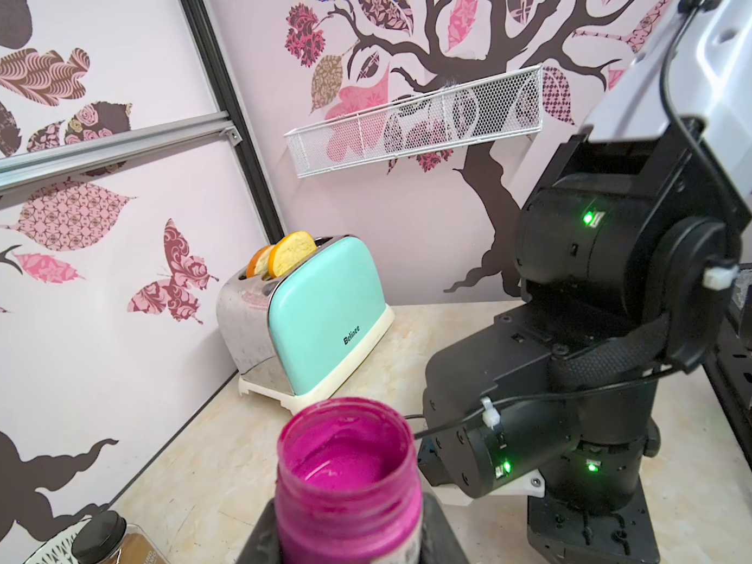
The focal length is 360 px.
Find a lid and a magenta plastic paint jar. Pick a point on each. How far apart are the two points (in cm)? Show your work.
Lid: at (100, 537), depth: about 33.7 cm
Magenta plastic paint jar: at (349, 505), depth: about 6.5 cm
Offset in the image plane: about 28.0 cm
Depth offset = 33.7 - 6.5 = 27.2 cm
Straight-line distance = sqrt(offset in the image plane^2 + depth offset^2) = sqrt(28.0^2 + 27.2^2) = 39.0 cm
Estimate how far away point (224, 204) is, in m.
0.778
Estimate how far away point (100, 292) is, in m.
0.564
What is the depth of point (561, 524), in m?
0.226
